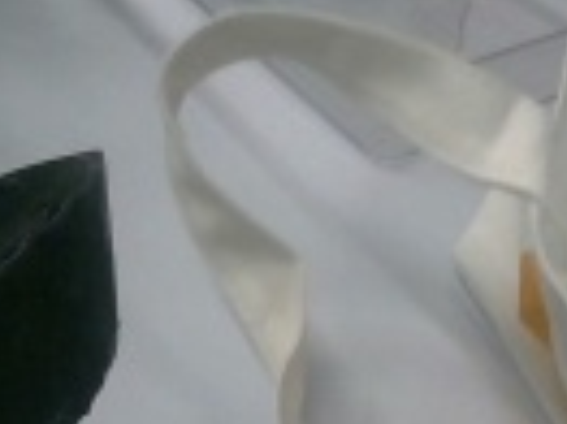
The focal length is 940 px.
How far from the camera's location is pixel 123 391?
0.29 m

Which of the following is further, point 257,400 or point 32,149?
point 32,149

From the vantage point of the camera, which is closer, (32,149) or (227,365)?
(227,365)

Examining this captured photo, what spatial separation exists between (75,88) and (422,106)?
0.24 meters

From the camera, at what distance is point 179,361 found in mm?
300

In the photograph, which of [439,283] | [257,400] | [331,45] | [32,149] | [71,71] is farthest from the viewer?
[71,71]

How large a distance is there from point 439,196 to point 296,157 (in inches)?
2.40

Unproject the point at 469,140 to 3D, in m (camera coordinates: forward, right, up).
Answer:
(0.210, 0.042, 0.016)

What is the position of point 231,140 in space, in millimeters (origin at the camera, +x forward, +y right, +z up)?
(392, -20, 30)

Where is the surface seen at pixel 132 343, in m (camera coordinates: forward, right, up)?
(0.307, -0.047, -0.041)

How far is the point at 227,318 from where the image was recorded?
0.32 metres

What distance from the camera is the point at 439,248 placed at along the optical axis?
1.107 feet

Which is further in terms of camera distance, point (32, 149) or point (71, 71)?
point (71, 71)

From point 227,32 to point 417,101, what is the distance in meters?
0.05

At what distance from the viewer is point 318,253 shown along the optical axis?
0.34 m

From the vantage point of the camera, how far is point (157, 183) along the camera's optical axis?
371 millimetres

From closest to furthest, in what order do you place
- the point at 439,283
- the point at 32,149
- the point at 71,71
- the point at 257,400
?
the point at 257,400
the point at 439,283
the point at 32,149
the point at 71,71

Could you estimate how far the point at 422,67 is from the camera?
0.699 feet

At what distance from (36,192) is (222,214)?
170 mm

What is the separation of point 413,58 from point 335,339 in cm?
11.9

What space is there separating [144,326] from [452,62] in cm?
14.9

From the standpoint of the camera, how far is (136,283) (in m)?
0.33

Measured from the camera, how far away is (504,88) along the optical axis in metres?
0.21
